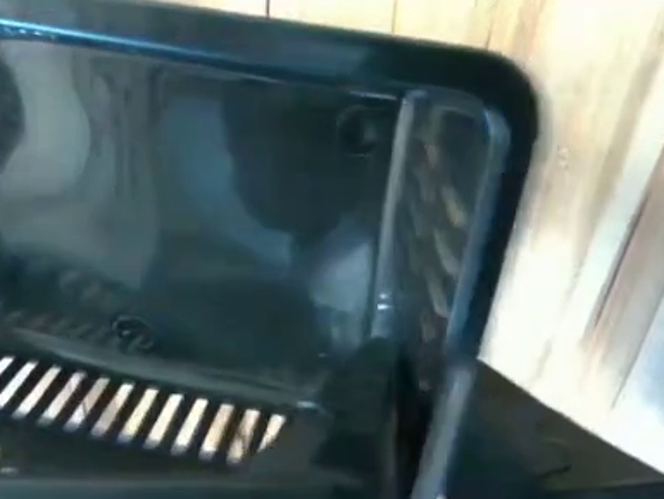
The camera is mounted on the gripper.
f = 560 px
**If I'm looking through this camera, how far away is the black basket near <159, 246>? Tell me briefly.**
Estimated at 13.6 cm.

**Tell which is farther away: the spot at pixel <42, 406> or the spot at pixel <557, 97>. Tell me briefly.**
The spot at pixel <42, 406>.

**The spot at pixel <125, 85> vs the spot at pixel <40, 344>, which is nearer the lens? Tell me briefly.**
Pretty sure it's the spot at pixel <125, 85>.

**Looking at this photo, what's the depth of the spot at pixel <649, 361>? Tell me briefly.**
13.0 cm.

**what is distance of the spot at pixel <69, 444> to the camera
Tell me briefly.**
Estimated at 13.4 cm.

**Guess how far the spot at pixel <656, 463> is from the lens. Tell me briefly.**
Depth: 14.4 cm.

